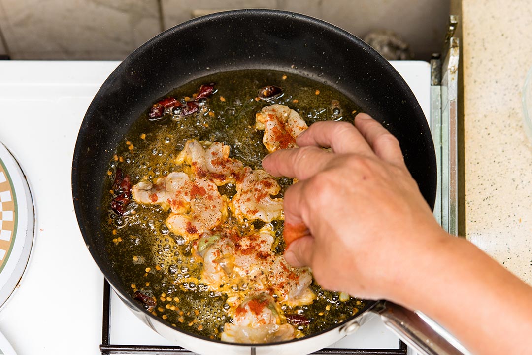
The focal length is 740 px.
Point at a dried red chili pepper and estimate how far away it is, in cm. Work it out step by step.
Location: (123, 191)
Edges: (119, 214), (121, 169)
Apparent size = sqrt((121 - 119)^2 + (214 - 169)^2) = 45 px
Physical size ≈ 3.5 cm
Distance from the camera = focal length * physical size / apparent size = 740 * 3.5 / 45 = 57.6 cm
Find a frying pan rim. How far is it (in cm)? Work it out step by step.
Location: (199, 21)
Edges: (138, 309), (292, 14)
Apparent size = sqrt((292 - 138)^2 + (309 - 14)^2) = 333 px
Physical size ≈ 26.1 cm
Distance from the camera = focal length * physical size / apparent size = 740 * 26.1 / 333 = 58.0 cm
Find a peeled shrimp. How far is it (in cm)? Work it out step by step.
Location: (184, 202)
Edges: (136, 185), (223, 218)
Apparent size = sqrt((223 - 136)^2 + (218 - 185)^2) = 93 px
Physical size ≈ 7.2 cm
Distance from the camera = focal length * physical size / apparent size = 740 * 7.2 / 93 = 57.3 cm
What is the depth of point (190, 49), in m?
0.610
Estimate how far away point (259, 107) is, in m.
0.607
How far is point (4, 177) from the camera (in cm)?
58.4
